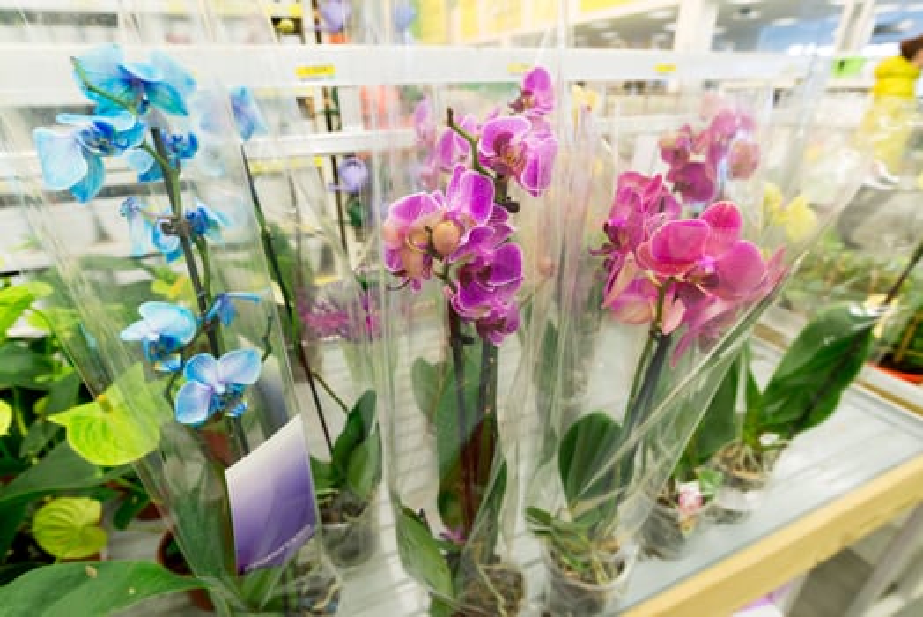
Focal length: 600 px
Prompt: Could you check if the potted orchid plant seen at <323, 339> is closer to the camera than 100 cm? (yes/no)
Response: yes

